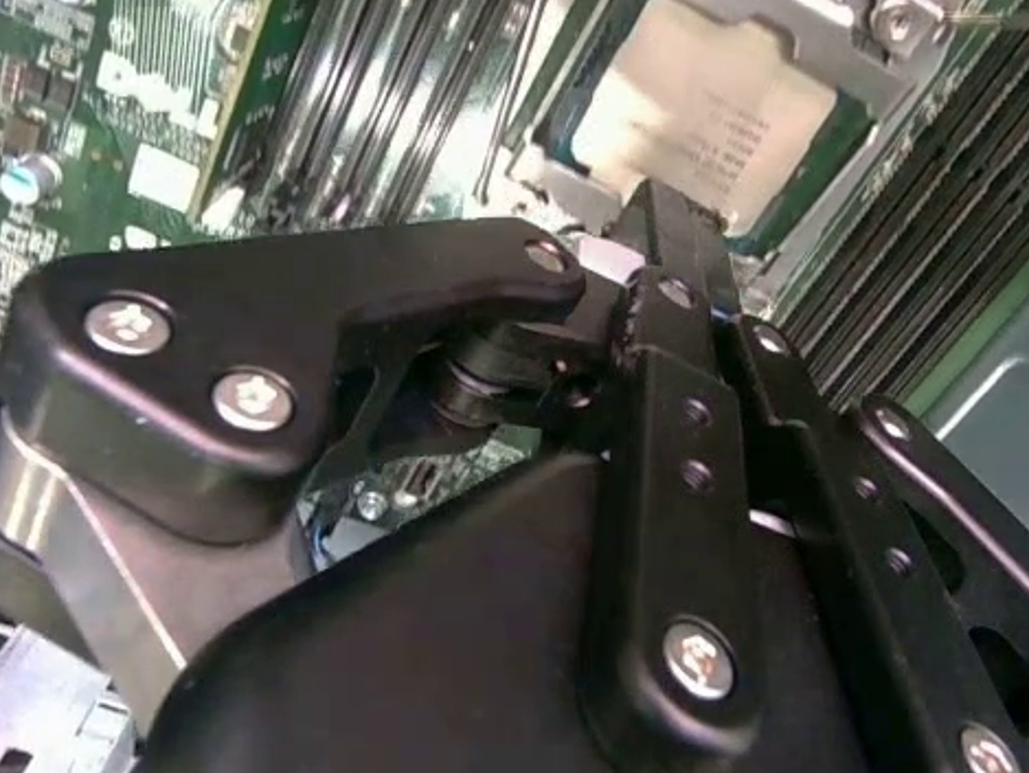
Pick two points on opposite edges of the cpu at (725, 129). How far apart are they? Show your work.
Physical size ≈ 4.4 cm
Opposite edges: (612, 62), (793, 170)
Size in the image = √((793 - 612)² + (170 - 62)²) = 211 px
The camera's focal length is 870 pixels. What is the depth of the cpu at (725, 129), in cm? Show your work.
Depth = focal length · physical size / size in the image = 870 · 4.4 / 211 = 18.1 cm
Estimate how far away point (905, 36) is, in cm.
16.9
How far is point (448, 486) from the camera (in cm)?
23.0
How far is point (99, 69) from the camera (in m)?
0.179
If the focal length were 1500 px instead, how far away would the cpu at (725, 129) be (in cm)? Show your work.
Depth = focal length · physical size / size in the image = 1500 · 4.4 / 211 = 31.3 cm
